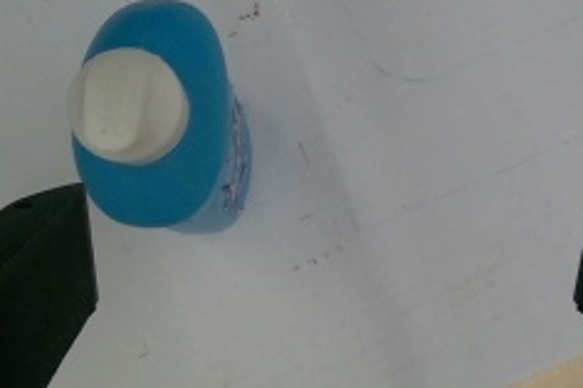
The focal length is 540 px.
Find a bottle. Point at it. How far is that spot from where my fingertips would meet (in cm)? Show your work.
Where the fingertips would meet: pixel (328, 206), depth ≈ 11.2 cm
Bottle: pixel (156, 132), depth ≈ 14.7 cm
Forward = object depth - fingertip depth = 14.7 - 11.2 = 3.5 cm
Right of the fingertips ≈ -4.4 cm
Down from the fingertips ≈ -1.8 cm
Straight-line distance = sqrt(forward^2 + right^2 + down^2) = sqrt(3.5^2 + (-4.4)^2 + (-1.8)^2) = 5.9 cm
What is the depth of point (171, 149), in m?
0.160
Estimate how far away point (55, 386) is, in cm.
32.5
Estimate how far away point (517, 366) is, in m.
0.329
